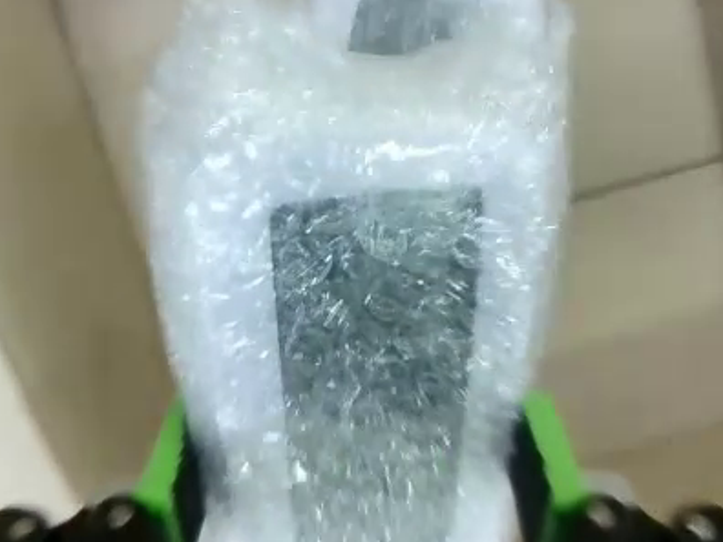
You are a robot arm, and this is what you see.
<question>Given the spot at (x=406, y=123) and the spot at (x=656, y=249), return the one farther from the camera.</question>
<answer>The spot at (x=656, y=249)</answer>
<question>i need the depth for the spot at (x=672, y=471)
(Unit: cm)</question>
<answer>Approx. 26.5 cm</answer>
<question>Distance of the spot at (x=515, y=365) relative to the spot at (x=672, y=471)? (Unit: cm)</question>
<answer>Approx. 19.2 cm</answer>
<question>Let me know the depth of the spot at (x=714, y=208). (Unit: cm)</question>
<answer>Approx. 24.8 cm</answer>
